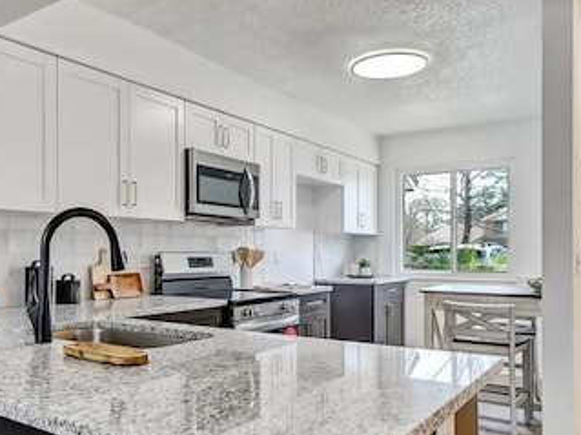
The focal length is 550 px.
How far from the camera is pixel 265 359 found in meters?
1.31

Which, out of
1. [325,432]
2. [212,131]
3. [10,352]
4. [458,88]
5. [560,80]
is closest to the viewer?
[325,432]

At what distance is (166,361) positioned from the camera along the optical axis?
1.27 m

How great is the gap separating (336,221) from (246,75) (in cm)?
177

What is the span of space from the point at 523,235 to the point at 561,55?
3.00m

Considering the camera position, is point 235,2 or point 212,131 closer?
point 235,2

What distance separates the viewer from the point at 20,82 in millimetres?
2429

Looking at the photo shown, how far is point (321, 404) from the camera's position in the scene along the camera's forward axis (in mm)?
911

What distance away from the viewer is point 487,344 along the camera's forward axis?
3670mm

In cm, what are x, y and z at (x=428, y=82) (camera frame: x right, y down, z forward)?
(98, -95, 412)

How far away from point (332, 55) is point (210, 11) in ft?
3.01

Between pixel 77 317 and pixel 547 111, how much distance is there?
2177 millimetres

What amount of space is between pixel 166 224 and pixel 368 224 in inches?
103

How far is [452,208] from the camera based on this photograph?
5.66 m

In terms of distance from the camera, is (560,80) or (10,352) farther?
(560,80)

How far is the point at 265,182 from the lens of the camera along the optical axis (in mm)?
4020

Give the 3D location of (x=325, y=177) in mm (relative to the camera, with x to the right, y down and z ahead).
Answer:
(284, -333, 4831)

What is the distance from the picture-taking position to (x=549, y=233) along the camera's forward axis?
97.0 inches

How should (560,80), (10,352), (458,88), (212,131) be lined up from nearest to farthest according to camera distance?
1. (10,352)
2. (560,80)
3. (212,131)
4. (458,88)

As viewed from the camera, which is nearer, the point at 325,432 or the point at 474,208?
the point at 325,432

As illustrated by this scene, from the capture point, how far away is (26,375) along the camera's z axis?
110cm

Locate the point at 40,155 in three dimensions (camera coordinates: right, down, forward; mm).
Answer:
(-1141, -279, 2474)

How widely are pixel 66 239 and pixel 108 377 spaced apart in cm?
197
